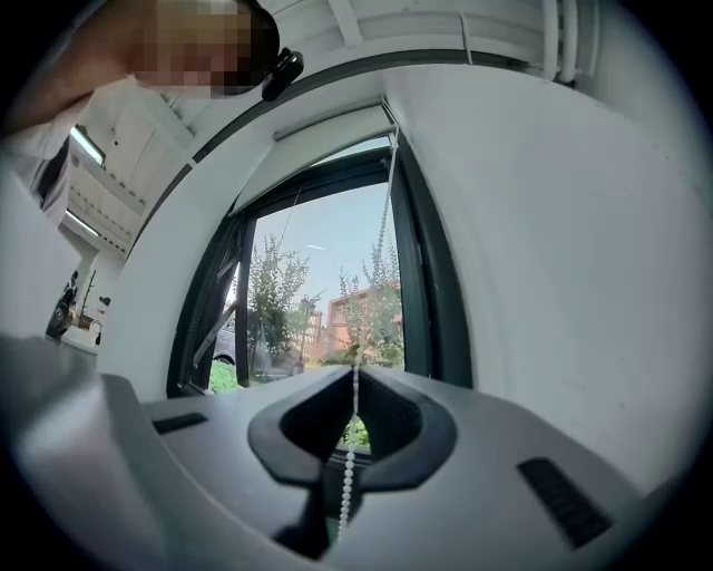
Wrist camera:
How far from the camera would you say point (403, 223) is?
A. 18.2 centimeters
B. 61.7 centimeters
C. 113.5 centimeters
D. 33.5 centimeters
D. 33.5 centimeters
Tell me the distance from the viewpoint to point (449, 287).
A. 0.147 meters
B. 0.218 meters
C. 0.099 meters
B. 0.218 meters
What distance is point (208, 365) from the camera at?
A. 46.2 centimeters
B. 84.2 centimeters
A. 46.2 centimeters
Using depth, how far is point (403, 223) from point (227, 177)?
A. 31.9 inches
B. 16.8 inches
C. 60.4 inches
A. 31.9 inches
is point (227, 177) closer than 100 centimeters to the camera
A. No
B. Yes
B. Yes
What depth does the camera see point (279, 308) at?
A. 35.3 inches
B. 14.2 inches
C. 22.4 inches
C. 22.4 inches
